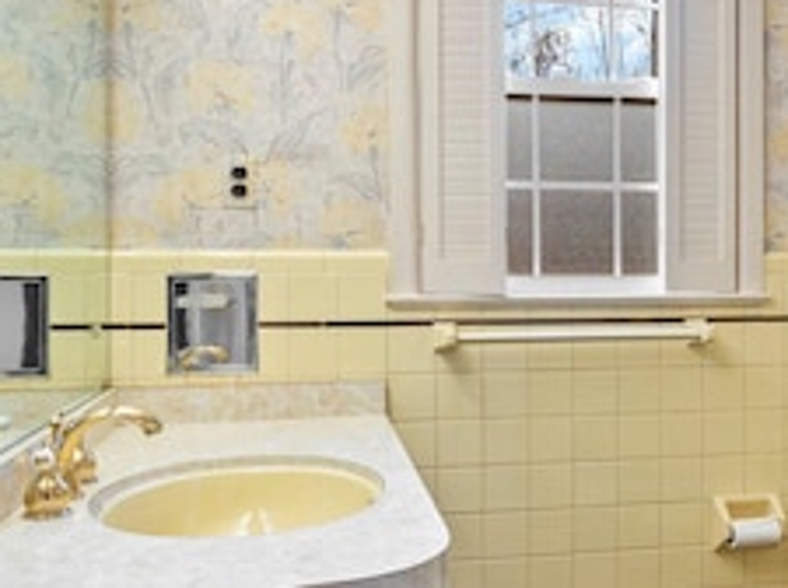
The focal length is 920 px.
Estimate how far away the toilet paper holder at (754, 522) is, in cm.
222.7
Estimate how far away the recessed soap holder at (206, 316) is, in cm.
203.7
